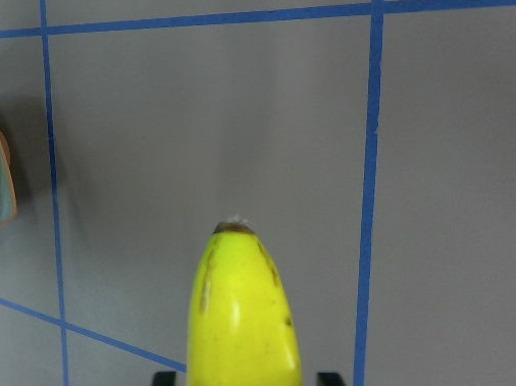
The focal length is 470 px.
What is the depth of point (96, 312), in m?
0.618
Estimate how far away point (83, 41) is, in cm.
56.2
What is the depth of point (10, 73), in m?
0.636
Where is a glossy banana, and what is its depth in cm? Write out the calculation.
Location: (242, 344)
Edges: (191, 302), (287, 302)
Span in the image = 287 - 191 = 96 px
Real span ~ 3.3 cm
Distance = focal length * real span / span in the image = 470 * 3.3 / 96 = 16.2 cm
